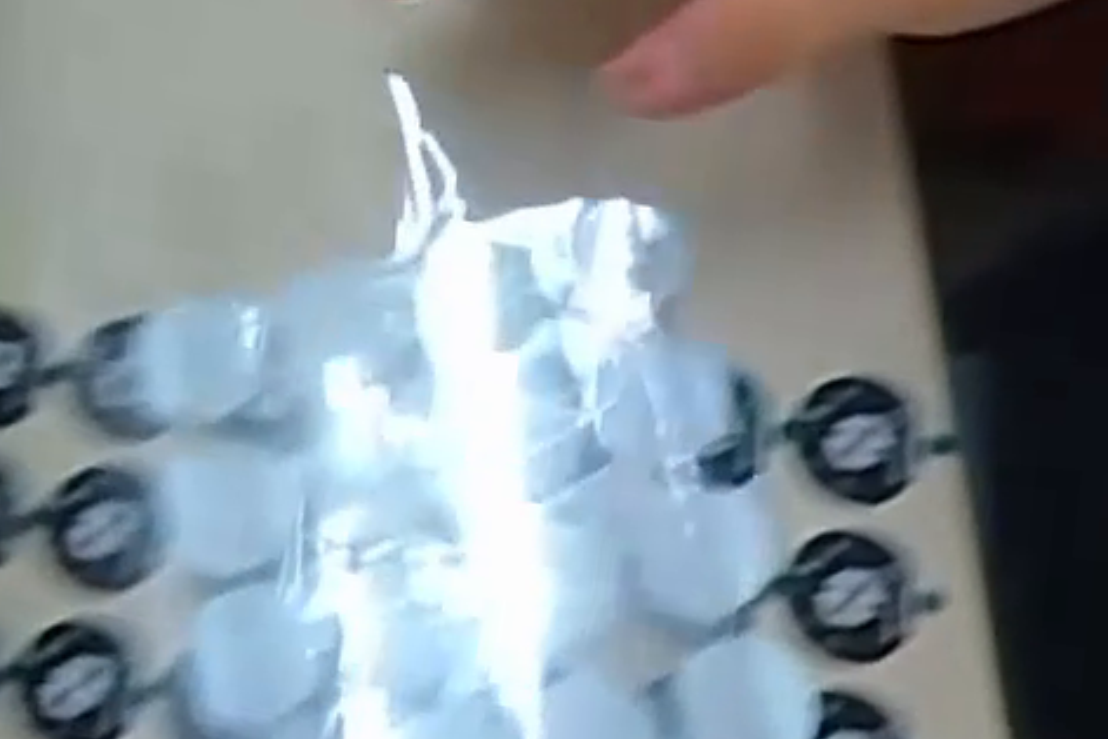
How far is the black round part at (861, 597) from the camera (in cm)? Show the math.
Edge pixels: (803, 544), (901, 645)
Real size: about 2.5 cm
Size in pixels = sqrt((901 - 803)^2 + (645 - 544)^2) = 141 px
Focal length: about 1590 px
Depth = focal length * real size / size in pixels = 1590 * 2.5 / 141 = 28.2 cm
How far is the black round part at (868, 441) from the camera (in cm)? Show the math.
Edge pixels: (804, 395), (912, 481)
Real size: about 2.5 cm
Size in pixels = sqrt((912 - 804)^2 + (481 - 395)^2) = 138 px
Depth = focal length * real size / size in pixels = 1590 * 2.5 / 138 = 28.8 cm
